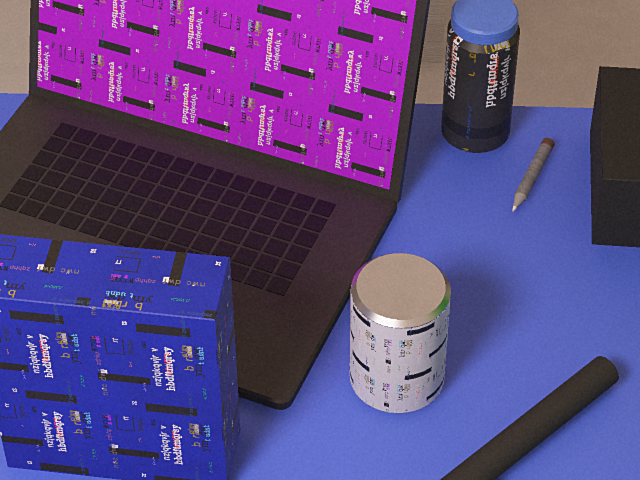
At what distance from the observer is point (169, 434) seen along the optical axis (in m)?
1.289

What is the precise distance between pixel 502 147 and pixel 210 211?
26.9cm

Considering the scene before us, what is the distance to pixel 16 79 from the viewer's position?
286.5cm

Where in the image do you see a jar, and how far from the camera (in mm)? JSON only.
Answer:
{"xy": [480, 74], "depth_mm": 1502}

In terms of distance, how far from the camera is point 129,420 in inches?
50.52

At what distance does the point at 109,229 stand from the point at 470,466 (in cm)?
38.2

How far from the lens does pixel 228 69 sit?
1.522 m

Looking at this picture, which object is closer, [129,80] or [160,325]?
[160,325]

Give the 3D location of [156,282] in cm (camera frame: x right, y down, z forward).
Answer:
(-11.0, 2.9, 121.1)

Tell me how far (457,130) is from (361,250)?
0.506 feet

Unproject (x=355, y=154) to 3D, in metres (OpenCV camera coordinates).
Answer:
(0.030, -0.072, 1.514)

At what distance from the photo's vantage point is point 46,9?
1.565 m

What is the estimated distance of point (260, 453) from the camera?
1356 mm

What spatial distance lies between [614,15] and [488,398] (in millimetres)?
1689

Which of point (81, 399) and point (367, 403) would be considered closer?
point (81, 399)

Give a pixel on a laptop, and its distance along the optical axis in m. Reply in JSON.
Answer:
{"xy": [223, 149], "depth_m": 1.564}

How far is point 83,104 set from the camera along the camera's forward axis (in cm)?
159.9

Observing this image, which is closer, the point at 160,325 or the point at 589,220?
the point at 160,325

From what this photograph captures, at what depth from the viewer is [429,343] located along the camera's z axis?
1325mm
